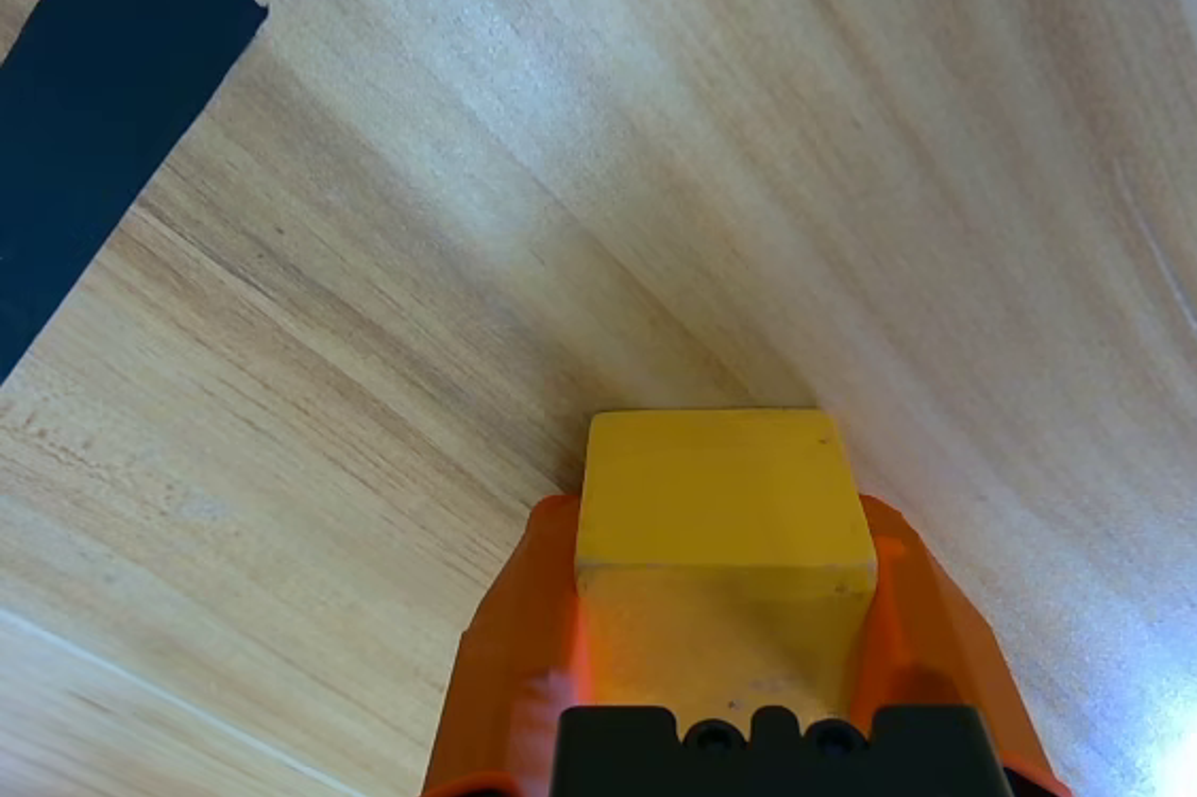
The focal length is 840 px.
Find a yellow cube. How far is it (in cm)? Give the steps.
Location: (726, 547)
Opposite edges: (577, 570), (874, 570)
Size in the image = 874 − 577 = 297 px
Actual size ≈ 4.2 cm
Depth = focal length × actual size ÷ size in the image = 840 × 4.2 ÷ 297 = 11.9 cm
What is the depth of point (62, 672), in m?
0.173
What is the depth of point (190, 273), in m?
0.123
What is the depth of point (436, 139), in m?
0.112
